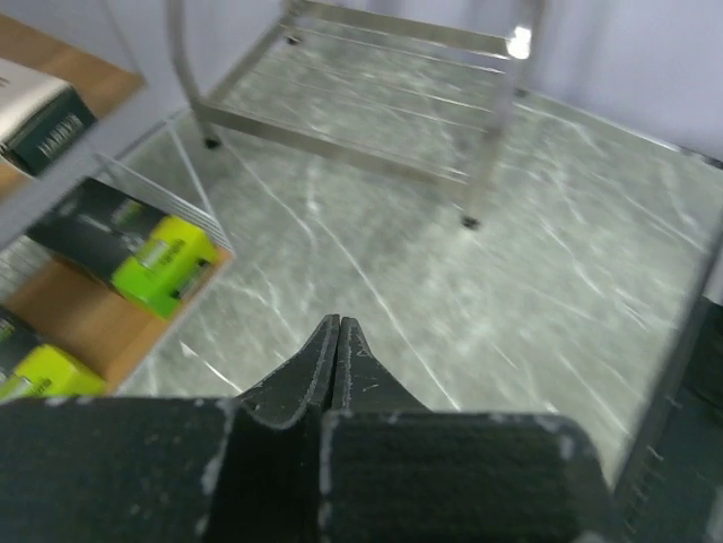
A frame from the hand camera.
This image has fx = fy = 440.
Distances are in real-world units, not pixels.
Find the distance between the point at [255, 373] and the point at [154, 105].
~0.445 metres

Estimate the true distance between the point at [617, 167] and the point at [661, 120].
It comes to 0.130 metres.

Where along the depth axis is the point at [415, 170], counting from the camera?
It's about 0.506 metres away.

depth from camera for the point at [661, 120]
That's 0.638 metres.

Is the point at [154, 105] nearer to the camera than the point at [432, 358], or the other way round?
It looks like the point at [432, 358] is nearer.

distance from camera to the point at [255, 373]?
I'd estimate 0.468 metres.

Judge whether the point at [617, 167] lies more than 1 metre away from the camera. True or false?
False.

